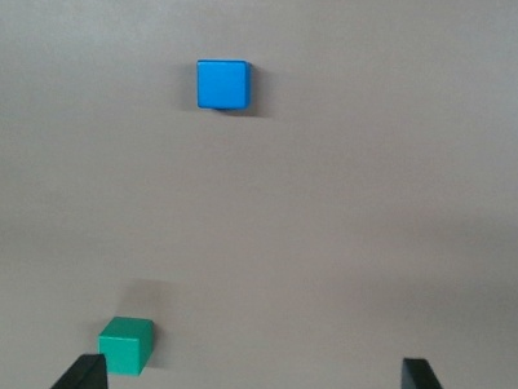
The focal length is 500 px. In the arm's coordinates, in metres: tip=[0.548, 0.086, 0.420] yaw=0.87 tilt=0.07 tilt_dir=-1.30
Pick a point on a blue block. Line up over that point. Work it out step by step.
Blue block: pixel (221, 79)
Going straight down, the gripper lands at: (293, 176)
Gap right in the image ~ -0.072 m
Gap up in the image ~ 0.110 m
Image right, in the arm's axes = (cos(yaw), sin(yaw)) = (cos(0.87), sin(0.87)) = (0.645, 0.764)
Image up, in the arm's axes = (-sin(yaw), cos(yaw)) = (-0.764, 0.645)
Move = gap right * image right + gap up * image up = -0.072 * (0.645, 0.764) + 0.110 * (-0.764, 0.645) = (-0.130, 0.016) m
Target = tip + move = (0.548, 0.086) + (-0.130, 0.016) = (0.418, 0.102) m
Length of the move = sqrt((-0.130)**2 + 0.016**2) = 0.131 m
Lined up before moving (within 0.02 m)? 0.131 >= 0.02, so no
